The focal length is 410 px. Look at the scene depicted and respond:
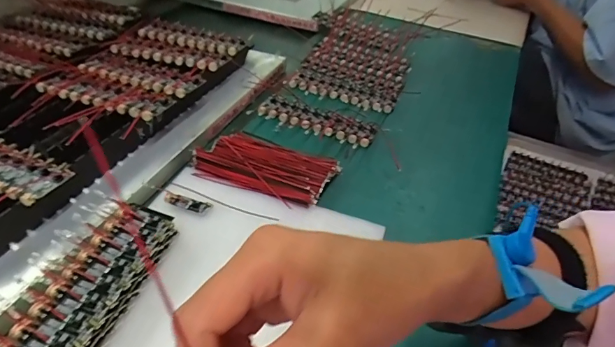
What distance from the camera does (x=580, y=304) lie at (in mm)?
165

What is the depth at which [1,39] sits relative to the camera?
55.7 centimetres

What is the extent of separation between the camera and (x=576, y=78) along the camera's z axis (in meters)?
0.954

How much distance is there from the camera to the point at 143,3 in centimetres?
91.1

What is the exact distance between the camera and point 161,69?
0.508m

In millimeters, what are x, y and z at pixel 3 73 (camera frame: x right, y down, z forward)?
(-360, -118, 483)

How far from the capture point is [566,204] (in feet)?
2.640

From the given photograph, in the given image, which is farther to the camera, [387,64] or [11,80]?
[387,64]

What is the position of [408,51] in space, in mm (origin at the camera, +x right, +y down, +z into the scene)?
(170, -205, 685)

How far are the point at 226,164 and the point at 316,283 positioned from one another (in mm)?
312

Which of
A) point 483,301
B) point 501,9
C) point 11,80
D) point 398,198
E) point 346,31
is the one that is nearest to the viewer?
point 483,301

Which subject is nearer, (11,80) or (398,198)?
(398,198)

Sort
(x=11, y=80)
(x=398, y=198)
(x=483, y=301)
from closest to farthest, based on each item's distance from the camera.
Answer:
(x=483, y=301) → (x=398, y=198) → (x=11, y=80)

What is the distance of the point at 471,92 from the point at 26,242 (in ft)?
2.129

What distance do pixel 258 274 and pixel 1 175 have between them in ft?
1.065

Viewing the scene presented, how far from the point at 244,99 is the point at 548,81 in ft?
2.805

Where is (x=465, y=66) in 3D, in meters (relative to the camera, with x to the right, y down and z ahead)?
(0.259, -0.174, 0.666)

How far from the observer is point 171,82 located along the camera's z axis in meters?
0.480

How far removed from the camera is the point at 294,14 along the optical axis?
81.6cm

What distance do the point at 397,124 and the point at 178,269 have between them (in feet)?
1.118

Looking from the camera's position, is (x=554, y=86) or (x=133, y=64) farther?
(x=554, y=86)

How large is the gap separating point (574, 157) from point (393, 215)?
2.482ft

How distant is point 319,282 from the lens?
5.54 inches
